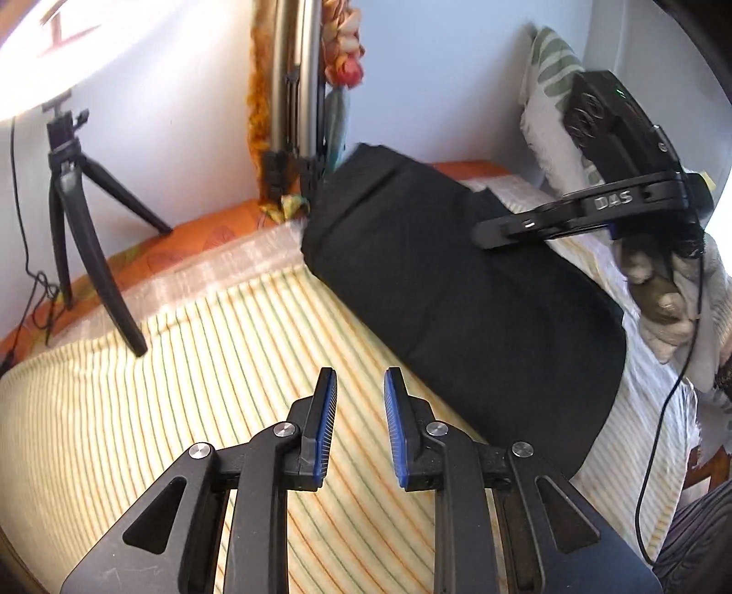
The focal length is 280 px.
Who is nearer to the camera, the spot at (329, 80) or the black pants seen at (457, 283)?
The black pants seen at (457, 283)
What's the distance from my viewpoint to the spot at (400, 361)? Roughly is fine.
192 millimeters
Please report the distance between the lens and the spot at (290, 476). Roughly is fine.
63 millimeters
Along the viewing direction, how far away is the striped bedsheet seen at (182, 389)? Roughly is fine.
155 millimeters
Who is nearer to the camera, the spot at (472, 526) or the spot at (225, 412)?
The spot at (472, 526)
